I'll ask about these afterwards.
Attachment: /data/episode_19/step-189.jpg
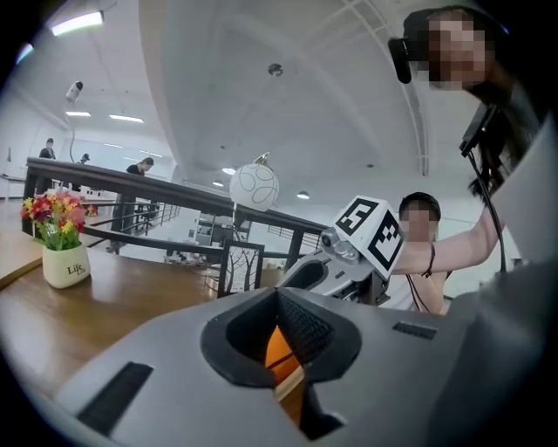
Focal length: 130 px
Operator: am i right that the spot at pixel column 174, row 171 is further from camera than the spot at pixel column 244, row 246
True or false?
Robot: True.
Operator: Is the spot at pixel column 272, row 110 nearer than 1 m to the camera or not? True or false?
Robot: False.
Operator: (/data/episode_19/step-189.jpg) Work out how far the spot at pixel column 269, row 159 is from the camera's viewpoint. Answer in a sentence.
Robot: That's 4.01 m.
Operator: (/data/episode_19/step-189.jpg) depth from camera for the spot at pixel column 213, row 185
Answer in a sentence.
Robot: I'd say 5.77 m.
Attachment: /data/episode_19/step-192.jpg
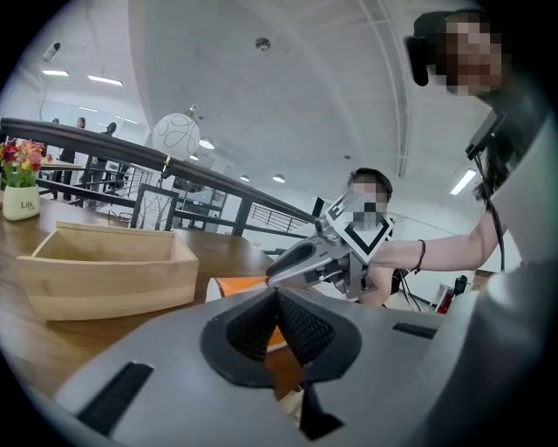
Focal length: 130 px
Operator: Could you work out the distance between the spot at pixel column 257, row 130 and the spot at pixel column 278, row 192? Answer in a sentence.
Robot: I'd say 3.15 m.
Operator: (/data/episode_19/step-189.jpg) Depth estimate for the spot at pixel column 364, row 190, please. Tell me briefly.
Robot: Maybe 4.29 m.
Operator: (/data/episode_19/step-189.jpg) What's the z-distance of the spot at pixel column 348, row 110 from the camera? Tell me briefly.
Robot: Maybe 1.95 m.
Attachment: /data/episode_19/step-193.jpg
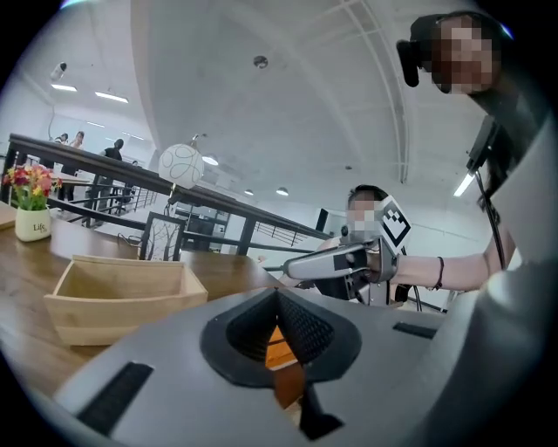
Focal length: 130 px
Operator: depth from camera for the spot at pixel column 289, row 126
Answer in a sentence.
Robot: That's 2.74 m.
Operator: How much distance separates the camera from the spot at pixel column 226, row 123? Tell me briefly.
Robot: Looks like 2.89 m.
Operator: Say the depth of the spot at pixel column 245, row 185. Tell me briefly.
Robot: Approximately 5.99 m.
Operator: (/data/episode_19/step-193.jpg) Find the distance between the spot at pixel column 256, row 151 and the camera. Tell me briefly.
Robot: Around 3.82 m.
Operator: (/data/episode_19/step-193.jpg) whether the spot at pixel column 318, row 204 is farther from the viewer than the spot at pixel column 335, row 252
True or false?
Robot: True.
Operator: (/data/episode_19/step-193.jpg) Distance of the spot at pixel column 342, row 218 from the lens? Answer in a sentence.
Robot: It's 5.91 m away.
